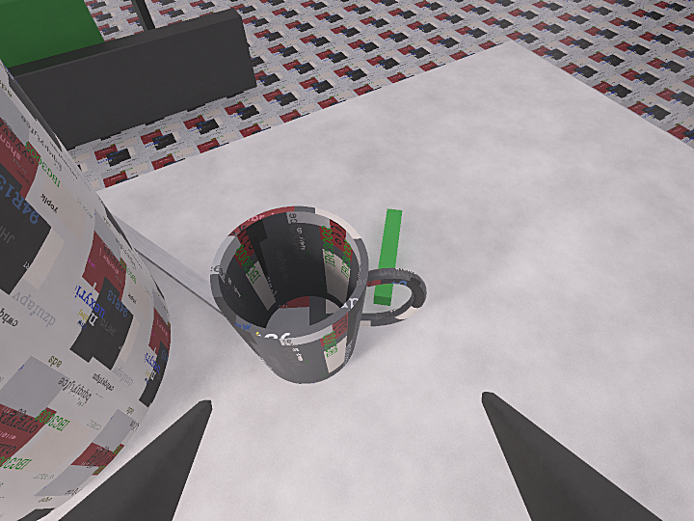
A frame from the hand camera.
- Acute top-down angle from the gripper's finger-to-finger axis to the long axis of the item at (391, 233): 79 deg
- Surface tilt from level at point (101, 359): 87 deg
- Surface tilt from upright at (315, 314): 90 deg
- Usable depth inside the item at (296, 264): 96mm
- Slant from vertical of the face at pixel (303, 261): 5 deg
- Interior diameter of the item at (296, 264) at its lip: 82mm
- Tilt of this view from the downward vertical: 35 deg
